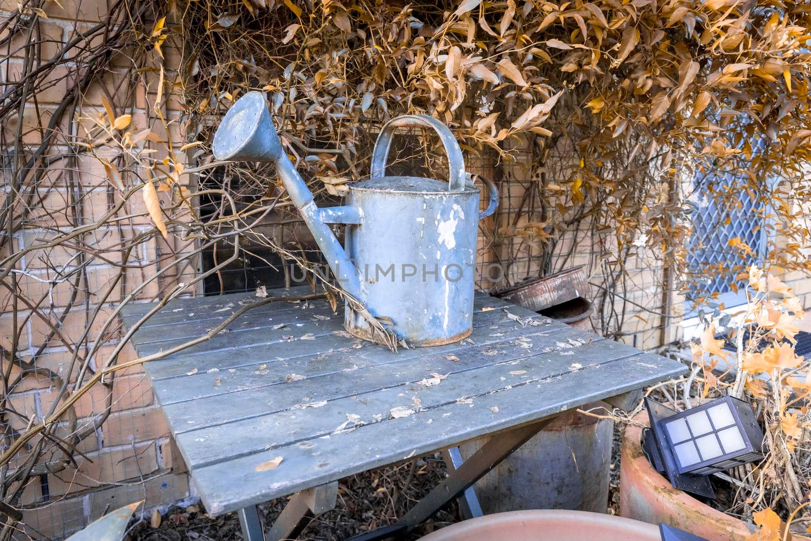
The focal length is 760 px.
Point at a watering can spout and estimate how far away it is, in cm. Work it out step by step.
Pixel: (266, 147)
Edge pixels: (232, 106), (360, 294)
Apparent size = √((360 - 232)² + (294 - 106)²) = 227 px
True size ≈ 33.7 cm
Depth = focal length · true size / apparent size = 760 · 33.7 / 227 = 112.8 cm
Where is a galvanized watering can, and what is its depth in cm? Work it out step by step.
Pixel: (383, 228)
Edge pixels: (235, 104), (471, 303)
Apparent size = √((471 - 235)² + (303 - 104)²) = 309 px
True size ≈ 50.1 cm
Depth = focal length · true size / apparent size = 760 · 50.1 / 309 = 123.2 cm
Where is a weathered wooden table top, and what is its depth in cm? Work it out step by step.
Pixel: (355, 389)
Edge pixels: (156, 397), (684, 369)
Apparent size = √((684 - 156)² + (397 - 369)²) = 529 px
True size ≈ 76.2 cm
Depth = focal length · true size / apparent size = 760 · 76.2 / 529 = 109.5 cm
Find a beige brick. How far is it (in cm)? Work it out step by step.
Pixel: (105, 469)
Edge pixels: (48, 486), (156, 454)
Apparent size = √((156 - 48)² + (486 - 454)²) = 113 px
True size ≈ 23.8 cm
Depth = focal length · true size / apparent size = 760 · 23.8 / 113 = 160.1 cm
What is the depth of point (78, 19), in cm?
144.1
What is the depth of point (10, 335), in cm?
149.0
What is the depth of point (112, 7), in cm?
144.8
